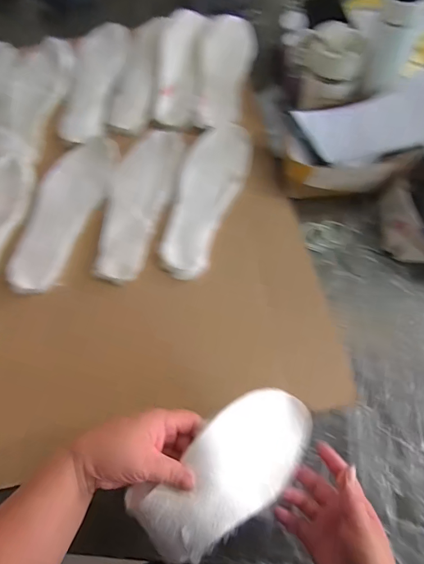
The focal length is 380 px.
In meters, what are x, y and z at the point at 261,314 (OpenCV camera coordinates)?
(0.080, 0.052, 0.606)

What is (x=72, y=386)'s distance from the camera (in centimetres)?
51.9

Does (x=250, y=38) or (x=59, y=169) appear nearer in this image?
(x=59, y=169)

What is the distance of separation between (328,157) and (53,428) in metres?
0.556

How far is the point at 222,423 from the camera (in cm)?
38.0

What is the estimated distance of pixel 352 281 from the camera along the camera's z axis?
584mm

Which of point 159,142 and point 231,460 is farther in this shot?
point 159,142

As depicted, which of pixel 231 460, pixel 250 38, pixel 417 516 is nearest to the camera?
pixel 231 460

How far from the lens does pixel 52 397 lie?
1.664ft

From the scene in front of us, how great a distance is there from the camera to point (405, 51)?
1.779ft

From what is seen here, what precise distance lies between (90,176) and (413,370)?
1.865 ft

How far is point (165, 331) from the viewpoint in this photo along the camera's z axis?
1.924 ft

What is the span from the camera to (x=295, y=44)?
65.7 centimetres

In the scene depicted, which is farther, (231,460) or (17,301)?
(17,301)

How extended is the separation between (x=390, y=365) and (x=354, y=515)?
0.795 feet

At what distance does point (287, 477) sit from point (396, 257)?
370mm

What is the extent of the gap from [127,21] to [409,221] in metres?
0.740

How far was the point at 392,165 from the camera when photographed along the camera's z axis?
0.571 metres

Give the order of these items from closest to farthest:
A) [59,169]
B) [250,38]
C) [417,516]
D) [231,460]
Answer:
1. [231,460]
2. [417,516]
3. [59,169]
4. [250,38]

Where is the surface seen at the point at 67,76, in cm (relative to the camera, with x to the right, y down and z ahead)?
(-26.5, -37.7, 69.9)

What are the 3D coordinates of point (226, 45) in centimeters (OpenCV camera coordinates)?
(2.6, -44.5, 72.0)

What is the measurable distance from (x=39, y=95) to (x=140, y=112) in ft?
0.610

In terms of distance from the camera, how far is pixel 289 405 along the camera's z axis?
425mm
